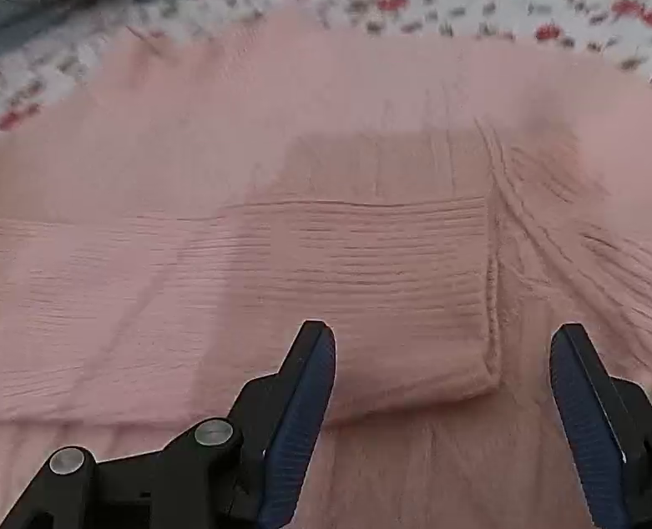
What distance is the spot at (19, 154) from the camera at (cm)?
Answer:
28.0 cm.
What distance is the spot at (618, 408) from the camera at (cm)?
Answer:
7.6 cm.
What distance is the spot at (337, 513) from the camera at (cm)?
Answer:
11.8 cm.
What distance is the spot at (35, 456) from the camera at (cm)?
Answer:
15.0 cm.
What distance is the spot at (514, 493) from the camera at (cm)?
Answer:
10.6 cm.
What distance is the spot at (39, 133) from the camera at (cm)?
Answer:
28.4 cm.
